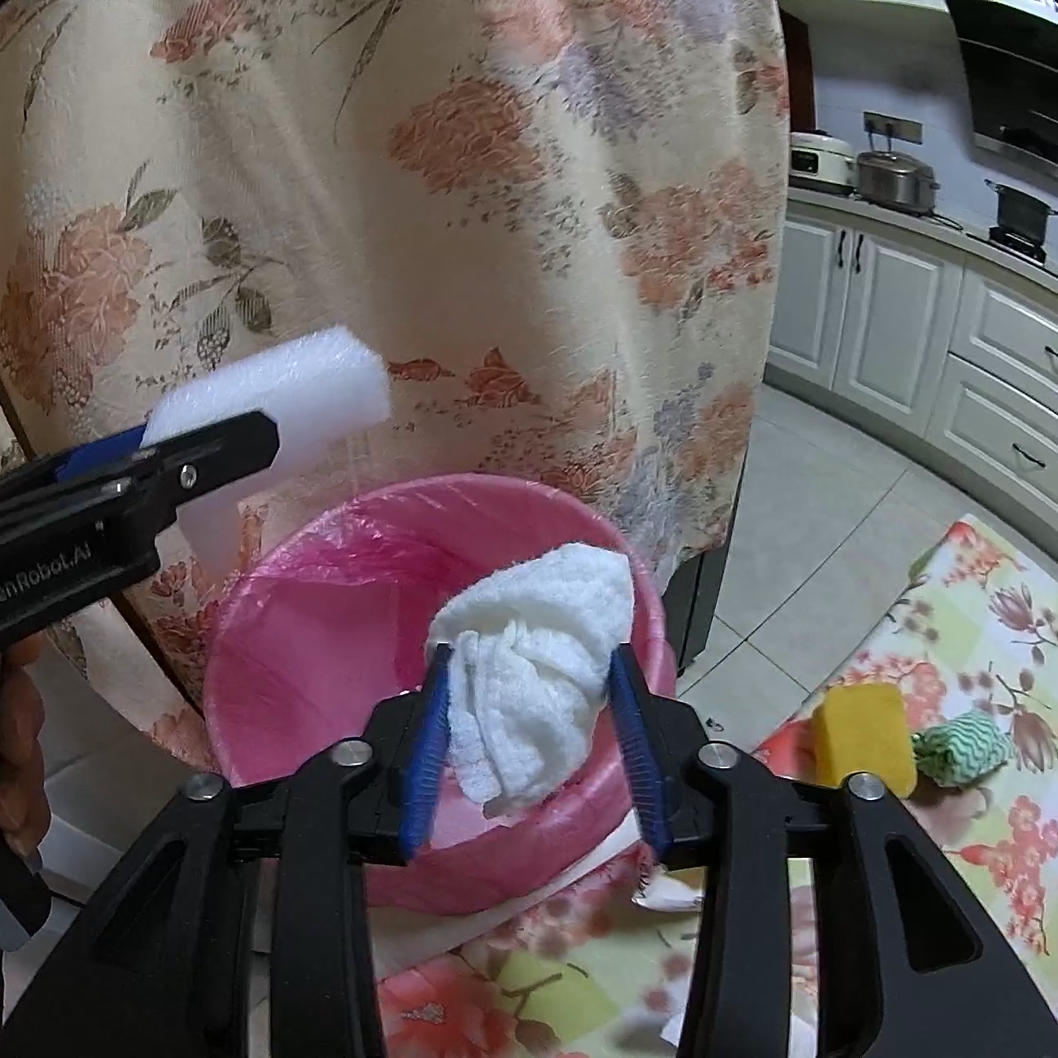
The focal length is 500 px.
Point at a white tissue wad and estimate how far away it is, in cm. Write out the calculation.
Pixel: (535, 633)
Edge pixels: (520, 563), (561, 785)
Apparent size = sqrt((561 - 520)**2 + (785 - 563)**2) = 226 px
True size ~ 5.4 cm
Depth = focal length * true size / apparent size = 500 * 5.4 / 226 = 11.9 cm
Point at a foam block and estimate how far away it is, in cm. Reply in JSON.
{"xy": [322, 387], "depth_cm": 14.5}
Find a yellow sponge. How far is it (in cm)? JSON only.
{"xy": [860, 725], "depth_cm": 20.2}
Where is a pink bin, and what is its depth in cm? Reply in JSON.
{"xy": [322, 633], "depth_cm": 31.5}
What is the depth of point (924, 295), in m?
1.007
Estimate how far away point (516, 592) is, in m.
0.117
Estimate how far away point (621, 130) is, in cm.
25.8
